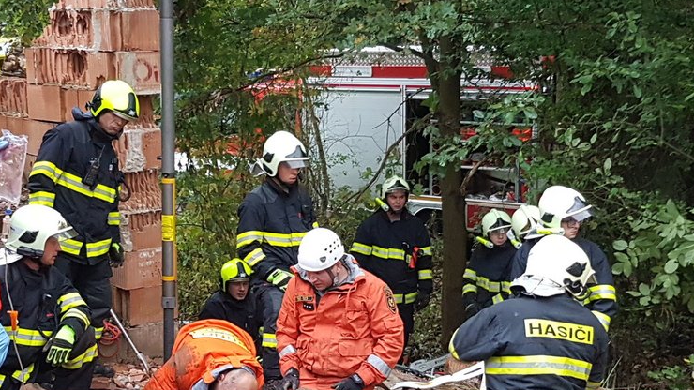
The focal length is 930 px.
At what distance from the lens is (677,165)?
7593mm

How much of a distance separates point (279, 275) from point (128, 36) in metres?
2.11

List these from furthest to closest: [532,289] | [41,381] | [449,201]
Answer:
1. [449,201]
2. [41,381]
3. [532,289]

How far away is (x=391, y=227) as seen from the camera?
28.1 ft

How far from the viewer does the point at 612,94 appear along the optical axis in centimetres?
777

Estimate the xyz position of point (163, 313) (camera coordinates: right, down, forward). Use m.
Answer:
(-1.44, 0.93, 7.24)

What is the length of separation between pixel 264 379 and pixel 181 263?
4.78 metres

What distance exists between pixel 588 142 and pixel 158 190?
336 cm

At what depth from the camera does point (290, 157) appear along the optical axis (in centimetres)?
675

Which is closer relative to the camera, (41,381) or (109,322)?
(41,381)

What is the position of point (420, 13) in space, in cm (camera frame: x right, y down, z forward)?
(55, -138, 721)

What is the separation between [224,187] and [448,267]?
2562 millimetres

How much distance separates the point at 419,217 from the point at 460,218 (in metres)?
1.08

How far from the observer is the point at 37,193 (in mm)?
6020

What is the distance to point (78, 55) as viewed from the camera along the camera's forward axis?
710 centimetres

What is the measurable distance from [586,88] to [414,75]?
21.0 ft

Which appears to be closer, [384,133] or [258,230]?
[258,230]

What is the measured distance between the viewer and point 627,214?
24.5 feet

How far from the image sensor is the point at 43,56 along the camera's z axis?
24.4 feet

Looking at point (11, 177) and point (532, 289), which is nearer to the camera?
point (532, 289)

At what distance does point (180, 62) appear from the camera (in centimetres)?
854

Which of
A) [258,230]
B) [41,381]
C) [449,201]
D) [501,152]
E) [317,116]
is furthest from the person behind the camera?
[317,116]

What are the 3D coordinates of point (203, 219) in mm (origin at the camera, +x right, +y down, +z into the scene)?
(-1537, 265, 9884)
